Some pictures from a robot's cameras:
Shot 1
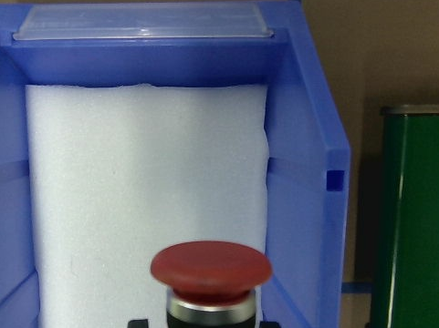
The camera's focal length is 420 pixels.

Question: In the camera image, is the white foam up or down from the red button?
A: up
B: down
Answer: A

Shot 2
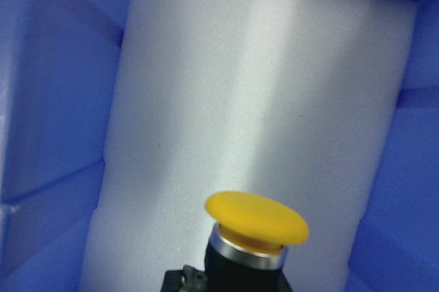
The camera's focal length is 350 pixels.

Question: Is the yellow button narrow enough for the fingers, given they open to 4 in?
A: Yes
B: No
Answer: A

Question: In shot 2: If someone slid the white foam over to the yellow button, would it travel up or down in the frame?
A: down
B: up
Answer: A

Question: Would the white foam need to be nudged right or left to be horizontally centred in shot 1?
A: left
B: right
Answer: B

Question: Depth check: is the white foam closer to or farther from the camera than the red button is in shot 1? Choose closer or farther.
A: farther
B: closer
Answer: A

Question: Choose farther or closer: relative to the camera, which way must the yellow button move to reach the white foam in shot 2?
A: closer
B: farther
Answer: B

